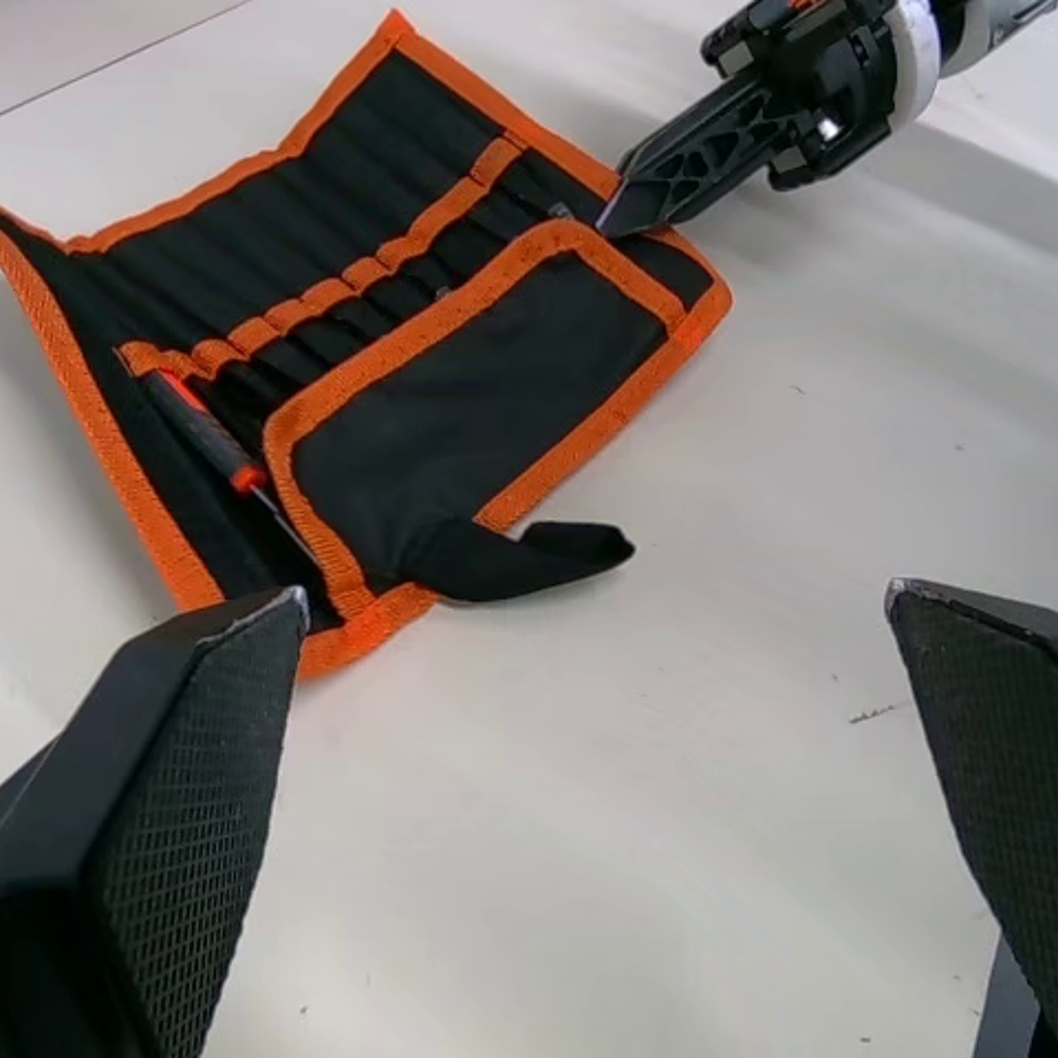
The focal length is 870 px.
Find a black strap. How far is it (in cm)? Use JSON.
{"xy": [519, 556], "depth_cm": 23.3}
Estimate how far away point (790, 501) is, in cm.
26.3
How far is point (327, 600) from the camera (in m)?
0.22
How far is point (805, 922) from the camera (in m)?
0.19
